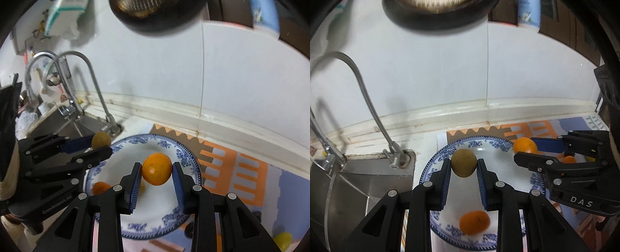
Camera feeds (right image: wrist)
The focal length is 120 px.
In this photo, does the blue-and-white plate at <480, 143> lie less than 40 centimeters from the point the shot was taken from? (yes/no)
yes
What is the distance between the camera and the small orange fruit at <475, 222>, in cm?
11 centimeters
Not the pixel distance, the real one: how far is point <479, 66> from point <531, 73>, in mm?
138 millimeters
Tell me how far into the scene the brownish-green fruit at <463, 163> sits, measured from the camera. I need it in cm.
11 centimeters
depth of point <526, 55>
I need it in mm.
207 millimeters
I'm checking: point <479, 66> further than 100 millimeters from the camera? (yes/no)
yes
